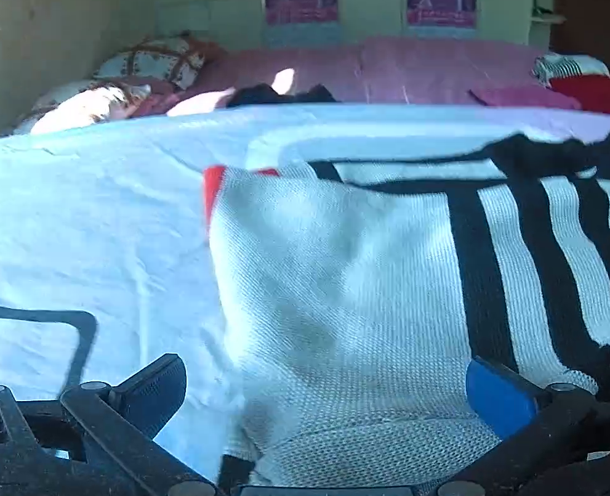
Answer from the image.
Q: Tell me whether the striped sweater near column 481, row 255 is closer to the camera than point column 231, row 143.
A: yes
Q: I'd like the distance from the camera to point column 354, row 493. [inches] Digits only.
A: 2.4
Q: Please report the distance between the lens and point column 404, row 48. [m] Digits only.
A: 1.562
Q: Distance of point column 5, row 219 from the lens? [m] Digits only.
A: 0.264
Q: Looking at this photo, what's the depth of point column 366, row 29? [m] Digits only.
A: 2.256
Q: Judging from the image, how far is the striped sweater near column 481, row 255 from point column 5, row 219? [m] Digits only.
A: 0.290
